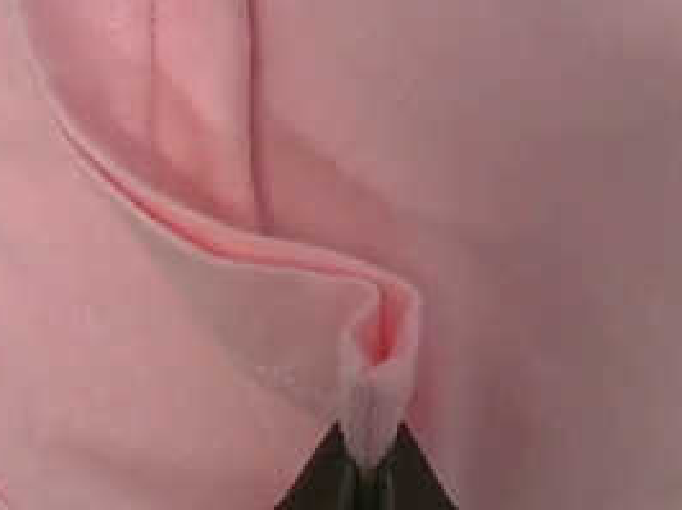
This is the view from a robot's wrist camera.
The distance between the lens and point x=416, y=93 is 16.0 cm.
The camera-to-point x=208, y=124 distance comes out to 17.0 cm.
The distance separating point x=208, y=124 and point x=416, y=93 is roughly 3.6 cm.
